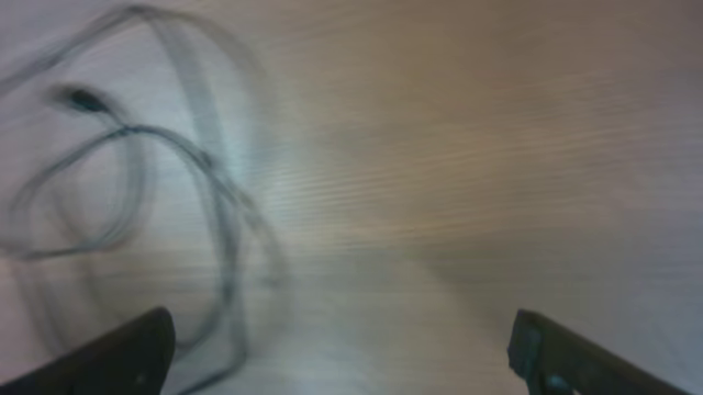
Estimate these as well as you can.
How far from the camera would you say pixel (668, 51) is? 13.0 centimetres
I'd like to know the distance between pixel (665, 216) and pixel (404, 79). 11.6 centimetres
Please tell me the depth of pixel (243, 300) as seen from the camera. 19.4 centimetres
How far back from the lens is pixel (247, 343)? 19.7 centimetres
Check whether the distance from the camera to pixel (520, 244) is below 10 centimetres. No
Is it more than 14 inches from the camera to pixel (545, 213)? No
